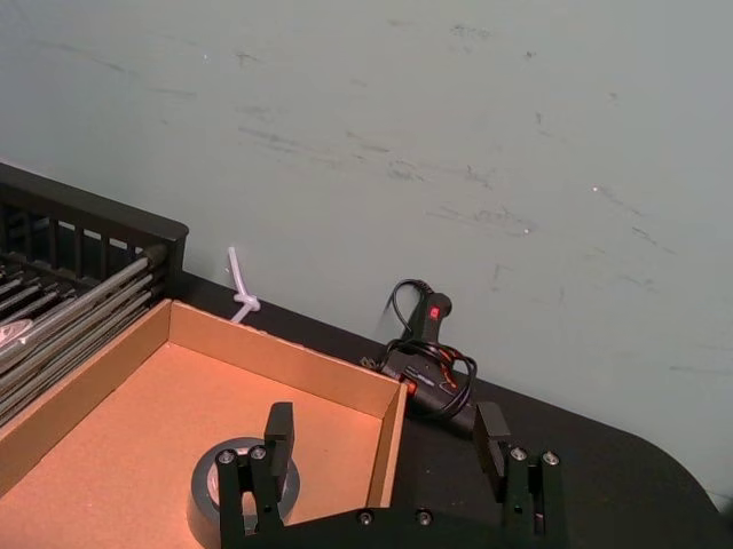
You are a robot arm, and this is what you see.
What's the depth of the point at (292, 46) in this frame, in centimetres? 36.9 centimetres
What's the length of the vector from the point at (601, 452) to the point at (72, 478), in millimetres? 407 millimetres
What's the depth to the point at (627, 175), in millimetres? 366 millimetres
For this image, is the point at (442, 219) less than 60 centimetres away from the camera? yes
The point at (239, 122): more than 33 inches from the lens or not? no
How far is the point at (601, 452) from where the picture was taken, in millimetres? 402 millimetres
